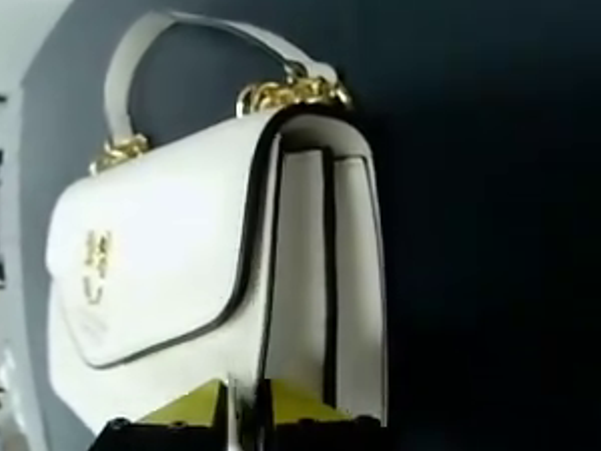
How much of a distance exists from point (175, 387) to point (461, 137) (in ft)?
0.370

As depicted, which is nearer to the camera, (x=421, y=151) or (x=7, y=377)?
(x=421, y=151)

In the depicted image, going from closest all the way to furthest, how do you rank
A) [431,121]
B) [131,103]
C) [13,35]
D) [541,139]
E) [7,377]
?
[541,139] < [431,121] < [131,103] < [13,35] < [7,377]

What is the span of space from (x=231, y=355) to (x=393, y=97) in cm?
9.2

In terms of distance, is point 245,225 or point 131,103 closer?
point 245,225

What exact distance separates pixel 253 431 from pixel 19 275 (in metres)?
0.669

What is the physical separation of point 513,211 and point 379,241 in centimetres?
4.2

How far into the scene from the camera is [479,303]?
0.112 m

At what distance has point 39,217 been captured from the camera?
18.29 inches

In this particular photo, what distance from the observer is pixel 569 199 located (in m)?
0.094

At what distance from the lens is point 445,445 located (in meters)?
0.116

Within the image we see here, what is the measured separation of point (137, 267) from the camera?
0.441ft

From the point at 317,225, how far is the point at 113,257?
80mm

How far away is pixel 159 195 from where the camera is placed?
0.428ft

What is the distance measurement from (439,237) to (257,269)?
0.055 metres

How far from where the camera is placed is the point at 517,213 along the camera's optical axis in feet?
0.342

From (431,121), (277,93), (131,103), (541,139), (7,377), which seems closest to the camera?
(541,139)

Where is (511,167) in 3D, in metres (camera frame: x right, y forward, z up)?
(0.058, 0.105, 0.015)

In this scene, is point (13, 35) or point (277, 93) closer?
point (277, 93)

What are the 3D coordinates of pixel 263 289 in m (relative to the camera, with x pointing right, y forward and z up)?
(-0.009, 0.101, -0.015)

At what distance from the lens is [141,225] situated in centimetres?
13.6

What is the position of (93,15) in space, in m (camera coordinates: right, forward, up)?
(-0.190, 0.331, 0.201)

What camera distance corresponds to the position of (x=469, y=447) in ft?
0.363
